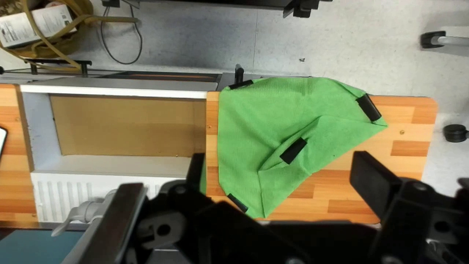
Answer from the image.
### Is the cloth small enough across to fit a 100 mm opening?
No.

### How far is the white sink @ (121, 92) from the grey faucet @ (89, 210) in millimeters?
240 mm.

